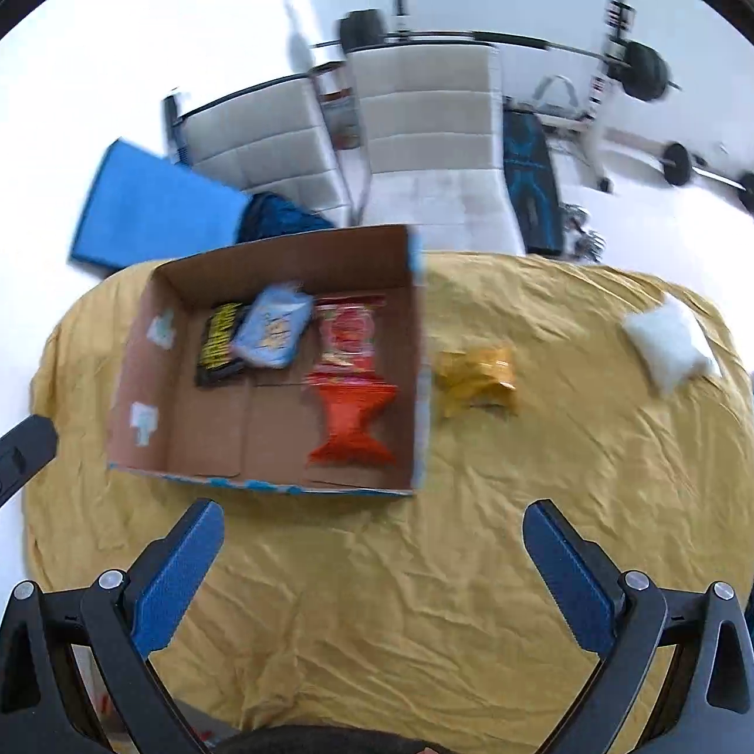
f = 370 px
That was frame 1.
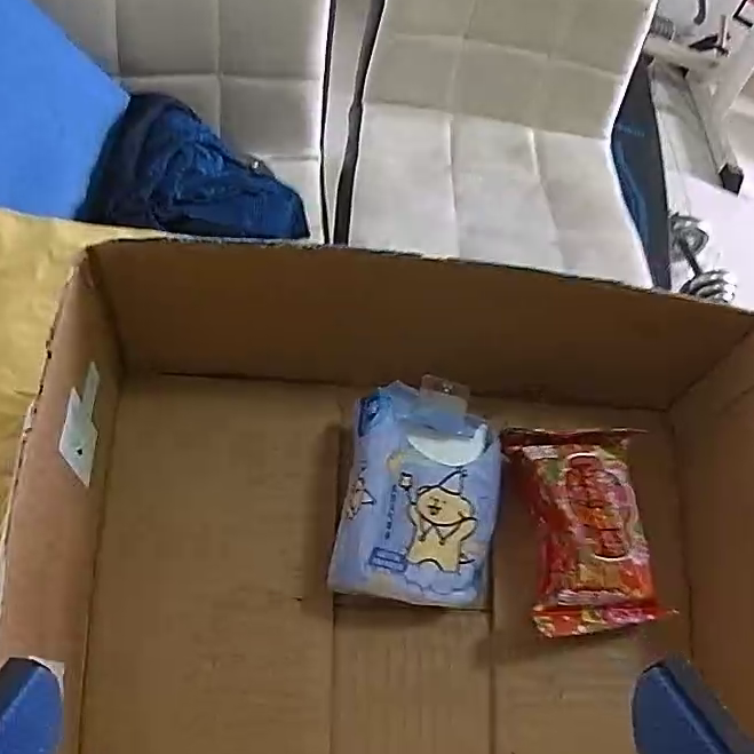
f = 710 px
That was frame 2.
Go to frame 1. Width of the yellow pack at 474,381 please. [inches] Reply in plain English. Something like 3.3 inches.
